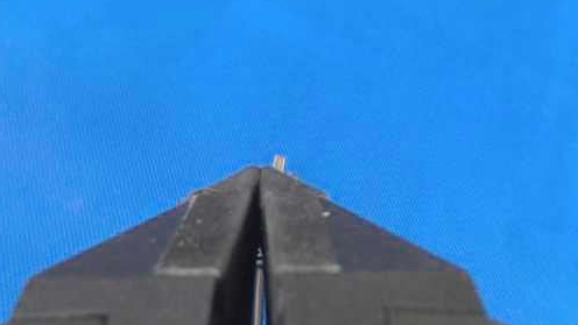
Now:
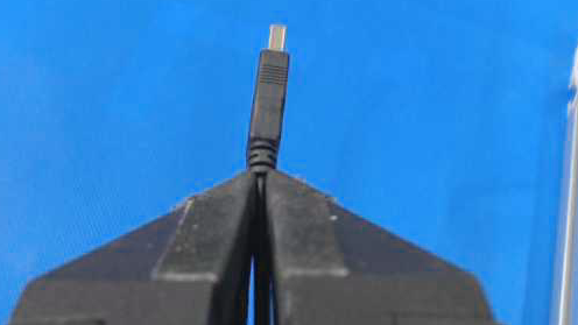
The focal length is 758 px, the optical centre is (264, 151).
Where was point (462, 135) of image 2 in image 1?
[523, 170]
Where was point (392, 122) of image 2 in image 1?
[456, 146]
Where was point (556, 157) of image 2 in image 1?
out of view
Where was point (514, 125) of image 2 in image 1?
[574, 171]
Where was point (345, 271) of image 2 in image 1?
on the gripper
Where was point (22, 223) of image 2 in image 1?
[79, 168]
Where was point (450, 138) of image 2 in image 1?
[512, 170]
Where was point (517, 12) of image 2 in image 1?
out of view
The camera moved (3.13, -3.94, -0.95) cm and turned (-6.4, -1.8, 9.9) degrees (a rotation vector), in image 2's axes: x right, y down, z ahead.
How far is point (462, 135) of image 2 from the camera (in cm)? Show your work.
In image 1: (523, 170)
Lens distortion: small
Without the rotation = (523, 170) rotated by (6.4, 1.8, -9.9) degrees = (544, 37)
Parallax in y = 37 − 135 = -98 px
Pixels from centre = 37 − 151 = -114 px
Depth = (focal length × move down − pixels from centre × move ahead) / parallax = (758 × (-3.94) − (-114) × (-0.95)) / (-98) = (-2986.52 − 108.3) / (-98) = -3094.82 / (-98) = 31.6 cm
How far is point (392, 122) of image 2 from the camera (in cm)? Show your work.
In image 1: (456, 146)
Lens distortion: small
Without the rotation = (456, 146) rotated by (6.4, 1.8, -9.9) degrees = (472, 25)
Parallax in y = 25 − 122 = -97 px
Pixels from centre = 25 − 151 = -126 px
Depth = (focal length × move down − pixels from centre × move ahead) / parallax = (758 × (-3.94) − (-126) × (-0.95)) / (-97) = (-2986.52 − 119.7) / (-97) = -3106.22 / (-97) = 32.0 cm
